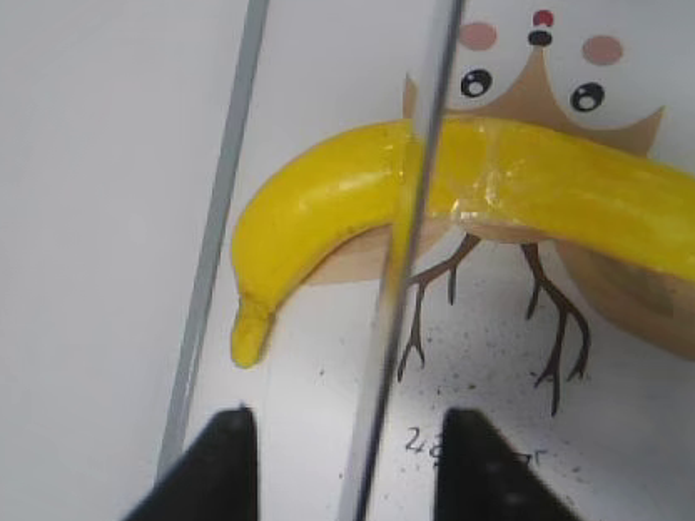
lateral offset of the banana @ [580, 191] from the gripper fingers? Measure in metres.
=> 0.075 m right.
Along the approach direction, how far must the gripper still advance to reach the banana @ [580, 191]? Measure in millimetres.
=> About 147 mm.
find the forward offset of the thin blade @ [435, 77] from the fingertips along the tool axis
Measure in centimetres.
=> About 20.4 cm.
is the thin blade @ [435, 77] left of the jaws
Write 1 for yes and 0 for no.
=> 0
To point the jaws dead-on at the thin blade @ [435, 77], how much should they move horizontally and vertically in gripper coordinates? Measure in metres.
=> 0.035 m right / 0.028 m up.
